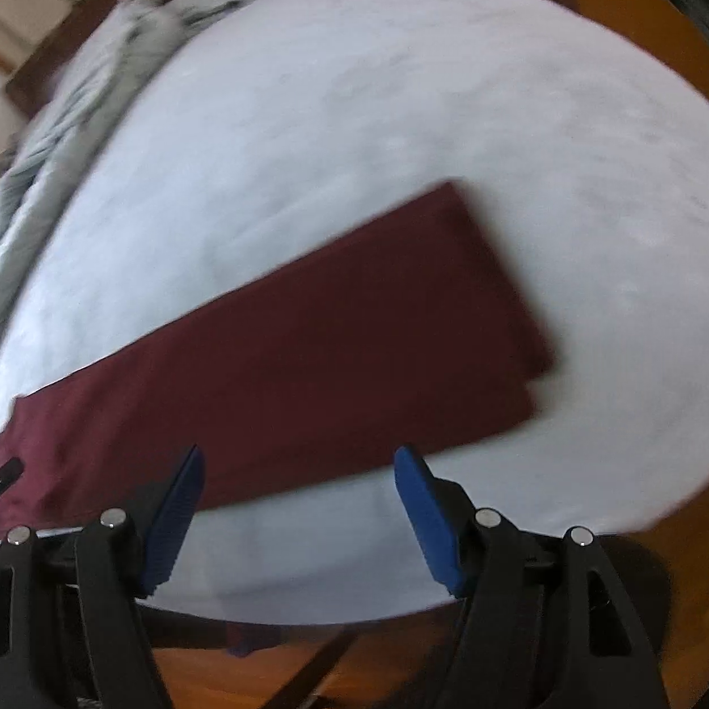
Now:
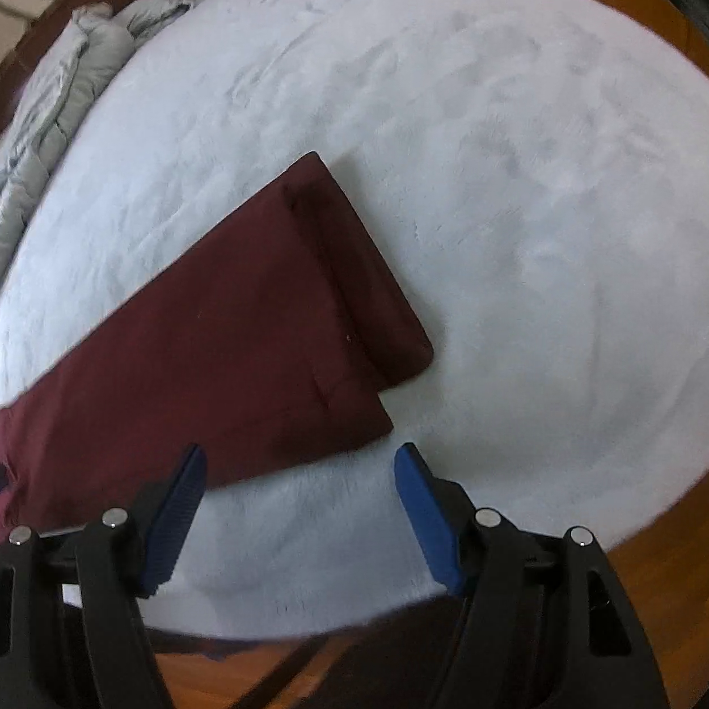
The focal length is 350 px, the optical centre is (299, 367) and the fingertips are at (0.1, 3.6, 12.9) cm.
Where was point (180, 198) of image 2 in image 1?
[290, 195]
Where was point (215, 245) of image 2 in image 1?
[354, 251]
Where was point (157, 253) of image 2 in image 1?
[270, 245]
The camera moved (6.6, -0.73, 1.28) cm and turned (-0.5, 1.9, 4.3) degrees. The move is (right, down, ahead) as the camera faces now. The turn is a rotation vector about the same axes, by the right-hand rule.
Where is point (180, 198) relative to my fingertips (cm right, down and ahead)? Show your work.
Match in image 1: (290, 195)
Lens distortion: too large to triangulate
Estimated depth ≈ 23.3 cm
Right of the camera ≈ -9.1 cm
Down from the camera ≈ -12.9 cm
Offset = (right, down, depth) - fingertips = (-9.1, -12.9, 23.3) - (0.1, 3.6, 12.9) = (-9.2, -16.5, 10.4) cm
Between the fingers? no
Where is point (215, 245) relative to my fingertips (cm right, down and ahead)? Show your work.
Match in image 1: (354, 251)
Lens distortion: small
Without the rotation = (354, 251) rotated by (0.5, -1.9, -4.3) degrees = (333, 245)
Shift in x = 333 - 215 = 118 px
Pixels from centre = 333 - 299 = 34 px
Depth = (focal length × move right - pixels from centre × move ahead) / shift = (350 × 6.6 - 34 × 1.28) / 118 = (2310 - 43.52) / 118 = 2266.48 / 118 = 19.2 cm
Right of the camera ≈ -4.9 cm
Down from the camera ≈ -7.1 cm
Offset = (right, down, depth) - fingertips = (-4.9, -7.1, 19.2) - (0.1, 3.6, 12.9) = (-5.0, -10.7, 6.3) cm
Between the fingers? no
